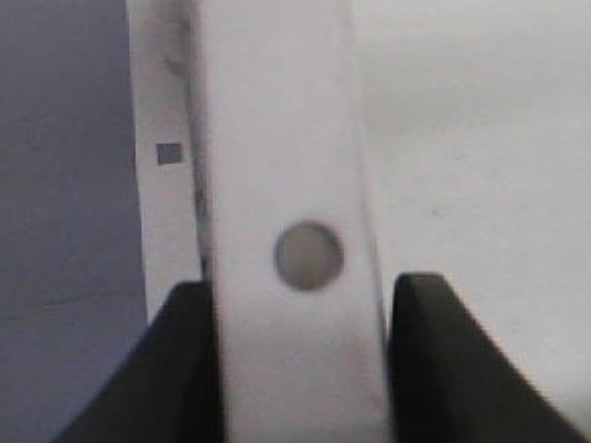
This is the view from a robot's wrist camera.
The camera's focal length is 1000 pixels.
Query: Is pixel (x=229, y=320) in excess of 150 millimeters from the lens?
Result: No.
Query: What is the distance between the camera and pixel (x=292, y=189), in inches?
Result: 3.7 inches.
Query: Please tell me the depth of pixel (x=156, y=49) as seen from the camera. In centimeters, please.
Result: 34.4 centimeters.
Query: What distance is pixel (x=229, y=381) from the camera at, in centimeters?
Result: 9.5 centimeters.
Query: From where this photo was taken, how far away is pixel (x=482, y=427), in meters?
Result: 0.088 meters.
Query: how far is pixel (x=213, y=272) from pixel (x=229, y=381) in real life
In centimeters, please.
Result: 1.0 centimeters.
